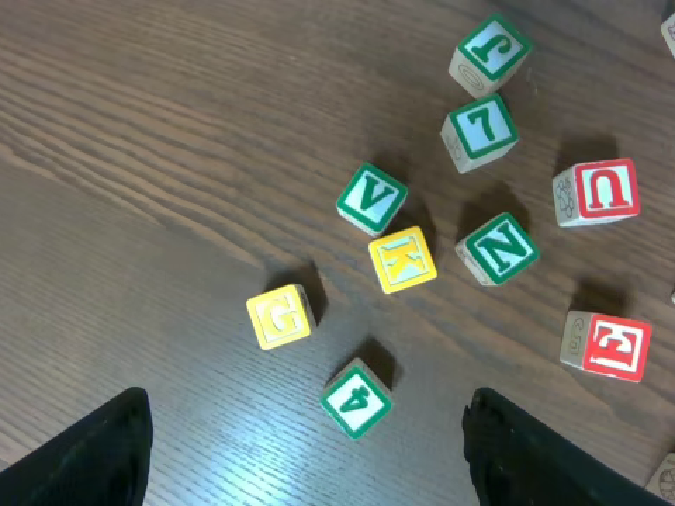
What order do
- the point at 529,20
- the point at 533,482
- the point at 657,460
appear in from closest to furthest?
1. the point at 533,482
2. the point at 657,460
3. the point at 529,20

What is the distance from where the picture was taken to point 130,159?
0.301 metres

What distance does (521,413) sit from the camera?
0.272 ft

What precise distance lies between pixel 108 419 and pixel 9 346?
0.292 meters

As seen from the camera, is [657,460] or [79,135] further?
[79,135]

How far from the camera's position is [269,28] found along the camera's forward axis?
30.1cm

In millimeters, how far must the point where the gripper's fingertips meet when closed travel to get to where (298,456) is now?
205

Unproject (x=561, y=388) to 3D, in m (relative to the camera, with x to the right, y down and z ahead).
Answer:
(0.128, 0.078, 0.271)

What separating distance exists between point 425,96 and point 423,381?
175mm

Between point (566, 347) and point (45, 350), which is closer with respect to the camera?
point (566, 347)

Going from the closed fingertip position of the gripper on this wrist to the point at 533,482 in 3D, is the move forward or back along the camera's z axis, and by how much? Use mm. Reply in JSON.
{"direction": "back", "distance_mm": 24}

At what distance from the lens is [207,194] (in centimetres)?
29.5

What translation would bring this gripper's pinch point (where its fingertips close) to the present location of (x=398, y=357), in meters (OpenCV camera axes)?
(0.044, 0.029, 0.184)

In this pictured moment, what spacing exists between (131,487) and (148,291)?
227 mm

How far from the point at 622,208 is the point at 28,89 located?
1.270 ft

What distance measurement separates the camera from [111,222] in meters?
0.298

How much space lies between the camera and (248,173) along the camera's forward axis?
0.965 ft

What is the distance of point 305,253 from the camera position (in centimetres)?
28.7

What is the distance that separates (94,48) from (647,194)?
0.370 meters

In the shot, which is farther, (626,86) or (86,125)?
(86,125)

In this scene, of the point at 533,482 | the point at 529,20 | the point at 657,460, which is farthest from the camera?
the point at 529,20

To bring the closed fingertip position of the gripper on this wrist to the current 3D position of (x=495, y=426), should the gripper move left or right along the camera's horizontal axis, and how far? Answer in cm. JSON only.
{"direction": "right", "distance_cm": 3.6}

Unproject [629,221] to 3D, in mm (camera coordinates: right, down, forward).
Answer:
(168, -18, 276)

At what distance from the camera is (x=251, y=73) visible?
30.0 centimetres

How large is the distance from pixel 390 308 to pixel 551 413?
0.358 ft

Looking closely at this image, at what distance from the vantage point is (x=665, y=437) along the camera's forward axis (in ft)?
0.871

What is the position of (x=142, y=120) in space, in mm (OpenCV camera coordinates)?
(-133, -91, 303)
